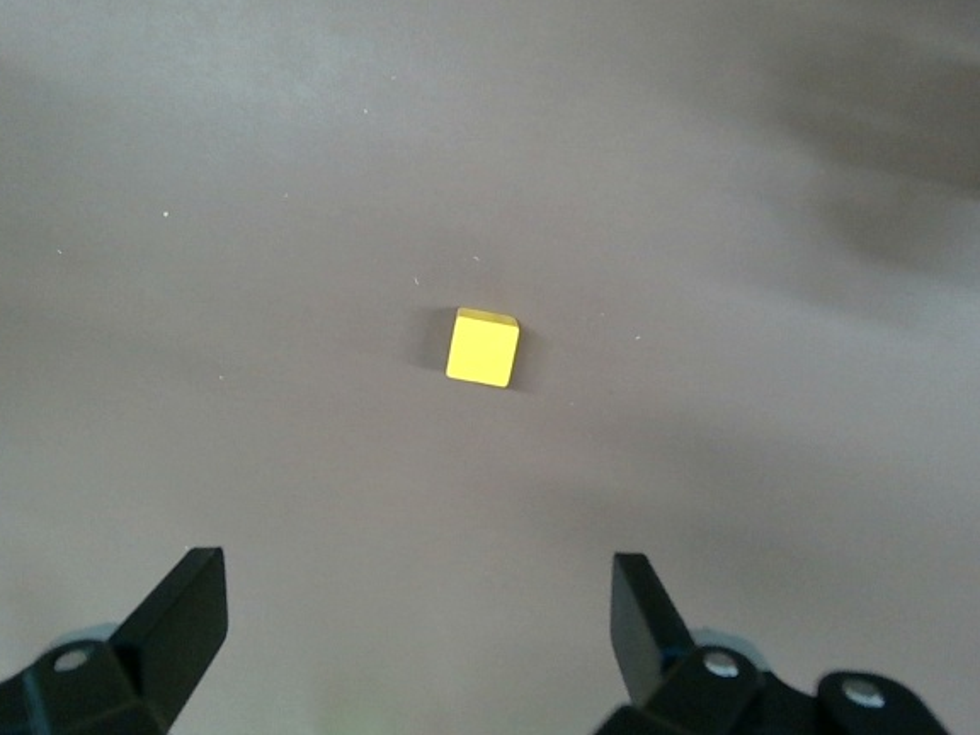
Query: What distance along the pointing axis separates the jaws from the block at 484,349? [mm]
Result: 357 mm along the approach axis.
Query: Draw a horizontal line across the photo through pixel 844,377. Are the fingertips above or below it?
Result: The fingertips appear below pixel 844,377 in the photo.
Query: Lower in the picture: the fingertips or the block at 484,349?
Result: In the picture, the fingertips appear lower than the block at 484,349.
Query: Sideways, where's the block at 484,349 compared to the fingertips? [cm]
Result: Close to 2.6 cm right.
